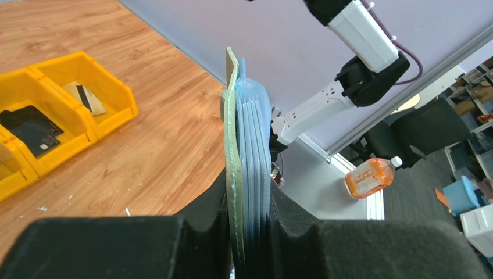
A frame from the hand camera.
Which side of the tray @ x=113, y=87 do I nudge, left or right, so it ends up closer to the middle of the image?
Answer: Left
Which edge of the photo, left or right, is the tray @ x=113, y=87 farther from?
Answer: Right
